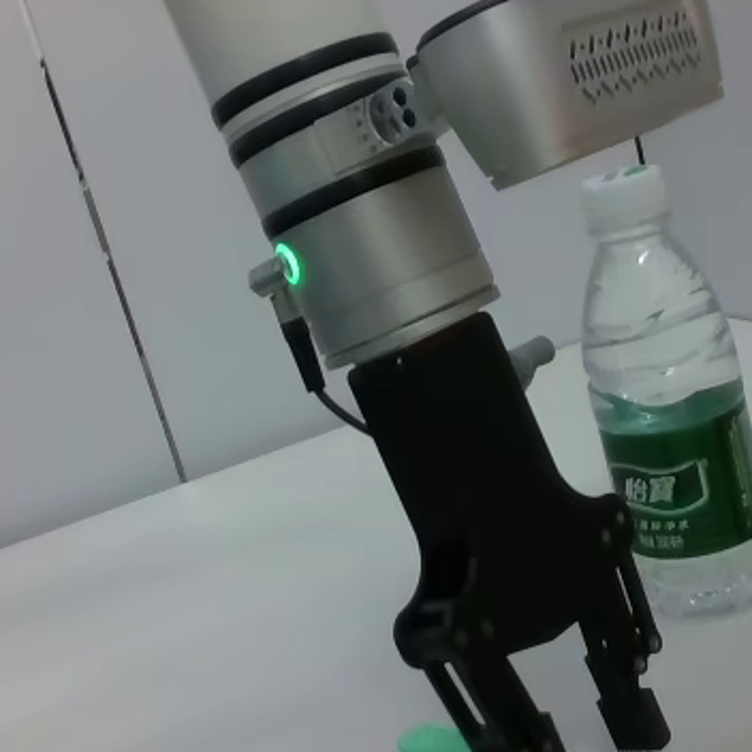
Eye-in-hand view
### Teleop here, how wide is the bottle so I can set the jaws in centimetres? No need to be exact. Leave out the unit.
6

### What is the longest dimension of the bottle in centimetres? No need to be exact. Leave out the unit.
18

